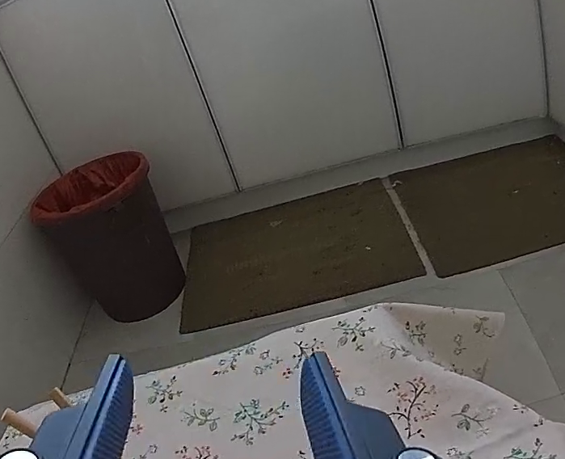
Distance from camera: which is greater, pixel column 441, row 335 or pixel column 448, row 29? Use a full sentence. -> Of pixel column 441, row 335 and pixel column 448, row 29, the camera is farther from pixel column 448, row 29.
Of the two, pixel column 467, row 428 and pixel column 421, row 28, which one is farther back? Use a full sentence. -> In this photo, of pixel column 467, row 428 and pixel column 421, row 28, the more distant one is pixel column 421, row 28.
What's the distance to pixel column 26, row 321 from the camera position (cm)? Roughly is fine. Use a full sentence. -> Pixel column 26, row 321 is at a depth of 85 centimetres.
Can you tell how far pixel column 538, row 427 is from the camera (cm)? Roughly is fine. Use a full sentence. -> Relative to the camera, pixel column 538, row 427 sits at a depth of 35 centimetres.
the depth at pixel column 10, row 78 (cm)? Roughly is fine. Use a full sentence. -> In this image, the depth of pixel column 10, row 78 is roughly 97 centimetres.
